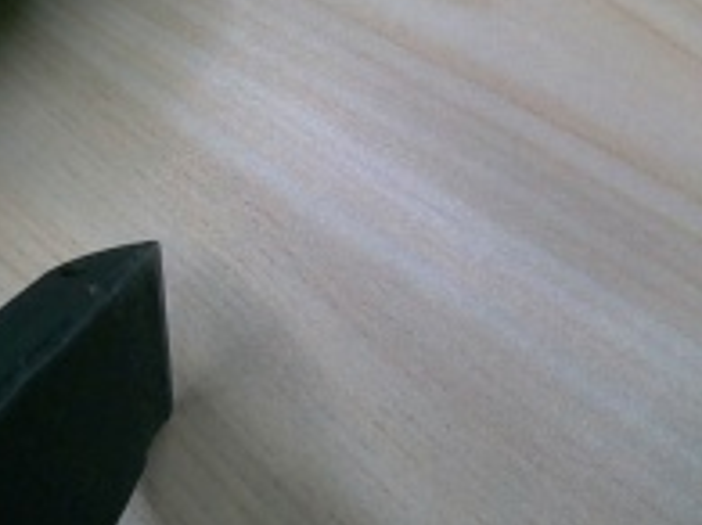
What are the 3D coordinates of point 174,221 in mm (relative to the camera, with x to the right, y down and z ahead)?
(-25, -6, 116)

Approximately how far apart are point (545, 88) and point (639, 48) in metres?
0.02

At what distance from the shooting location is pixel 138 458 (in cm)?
8.7

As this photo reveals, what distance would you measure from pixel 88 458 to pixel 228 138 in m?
0.06

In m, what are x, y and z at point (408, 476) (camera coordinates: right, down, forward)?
(0.007, 0.026, 0.098)

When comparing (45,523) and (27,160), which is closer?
(45,523)

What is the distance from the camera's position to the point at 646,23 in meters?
0.12

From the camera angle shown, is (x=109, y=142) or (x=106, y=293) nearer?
(x=106, y=293)

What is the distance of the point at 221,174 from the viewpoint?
0.12 metres

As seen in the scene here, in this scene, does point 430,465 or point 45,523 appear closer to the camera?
point 45,523

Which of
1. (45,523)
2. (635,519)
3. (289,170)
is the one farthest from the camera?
(289,170)

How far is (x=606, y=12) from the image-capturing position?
126mm

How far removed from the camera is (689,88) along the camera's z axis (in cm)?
11.8

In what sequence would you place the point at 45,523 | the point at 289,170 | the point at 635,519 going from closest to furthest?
the point at 45,523 → the point at 635,519 → the point at 289,170

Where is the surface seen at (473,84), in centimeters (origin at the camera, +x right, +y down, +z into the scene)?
(2.0, -2.8, 12.2)

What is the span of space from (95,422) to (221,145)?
5.7 cm

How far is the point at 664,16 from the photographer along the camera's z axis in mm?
125

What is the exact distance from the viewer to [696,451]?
0.10 m

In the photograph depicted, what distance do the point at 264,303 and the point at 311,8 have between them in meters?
0.05

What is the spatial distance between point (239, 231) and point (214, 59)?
32 millimetres

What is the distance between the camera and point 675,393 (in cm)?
9.8

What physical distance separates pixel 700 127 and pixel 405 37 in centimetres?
4.9

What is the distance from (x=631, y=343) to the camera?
0.10m
